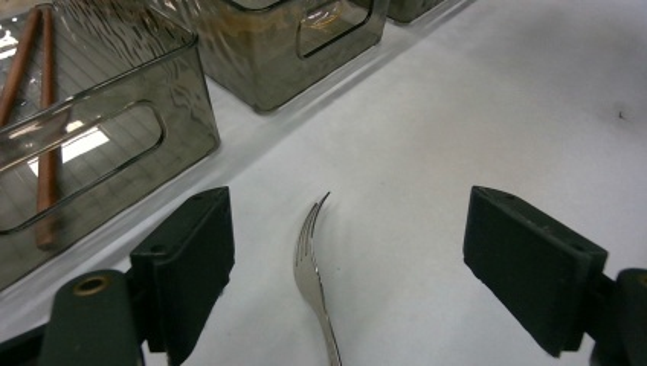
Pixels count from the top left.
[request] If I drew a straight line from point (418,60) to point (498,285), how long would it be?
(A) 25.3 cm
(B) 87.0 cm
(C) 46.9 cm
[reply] (A) 25.3 cm
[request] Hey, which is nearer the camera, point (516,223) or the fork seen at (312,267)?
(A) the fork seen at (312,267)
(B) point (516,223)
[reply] (B) point (516,223)
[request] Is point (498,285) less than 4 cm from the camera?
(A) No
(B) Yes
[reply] (A) No
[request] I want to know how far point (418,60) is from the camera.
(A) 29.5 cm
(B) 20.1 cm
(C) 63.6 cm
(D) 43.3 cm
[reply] (A) 29.5 cm
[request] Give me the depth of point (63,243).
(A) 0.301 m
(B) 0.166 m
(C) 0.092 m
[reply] (B) 0.166 m
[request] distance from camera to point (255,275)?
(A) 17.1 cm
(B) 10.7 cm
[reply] (A) 17.1 cm
